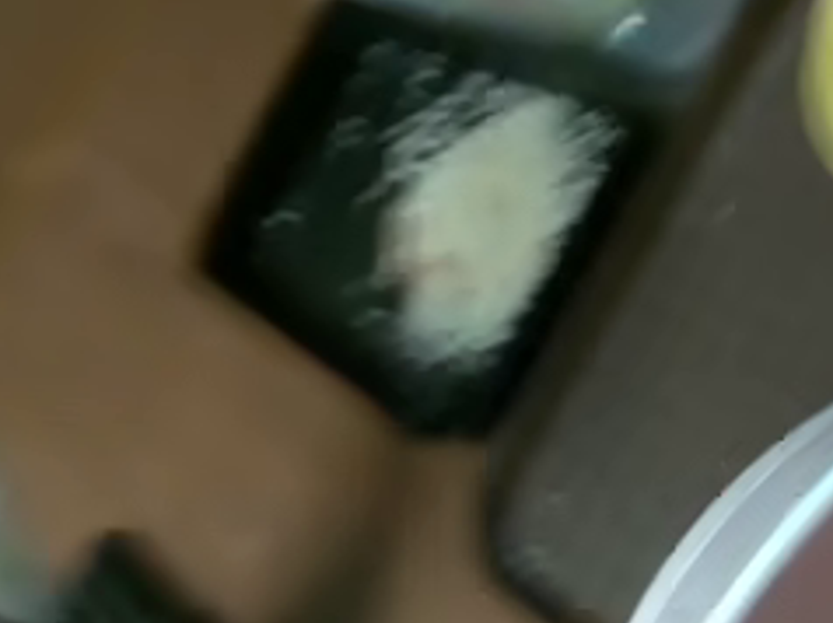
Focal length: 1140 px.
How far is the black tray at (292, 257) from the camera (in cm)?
60.3
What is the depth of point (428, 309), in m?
0.585
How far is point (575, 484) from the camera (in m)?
0.502
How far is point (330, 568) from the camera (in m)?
0.590
